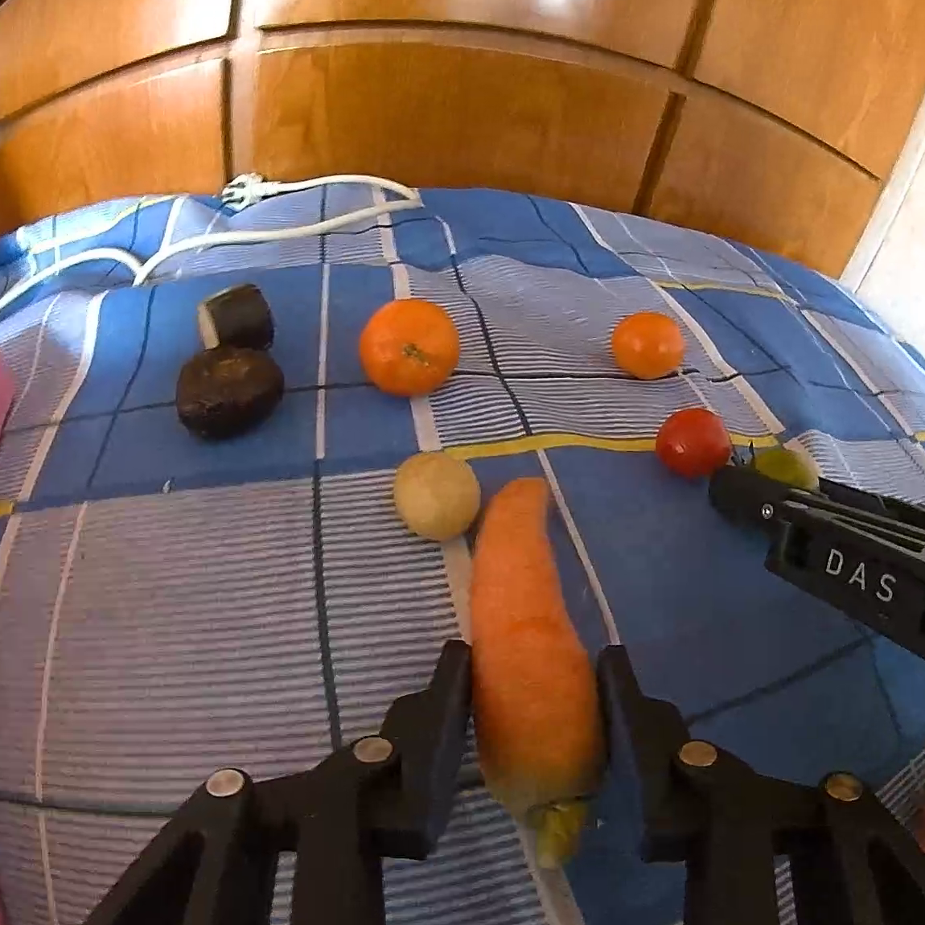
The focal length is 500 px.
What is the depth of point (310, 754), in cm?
10.0
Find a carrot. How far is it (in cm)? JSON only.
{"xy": [538, 724], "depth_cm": 9.4}
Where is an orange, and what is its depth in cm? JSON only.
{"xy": [646, 339], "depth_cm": 21.2}
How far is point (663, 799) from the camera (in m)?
0.068
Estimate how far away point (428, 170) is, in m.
0.339
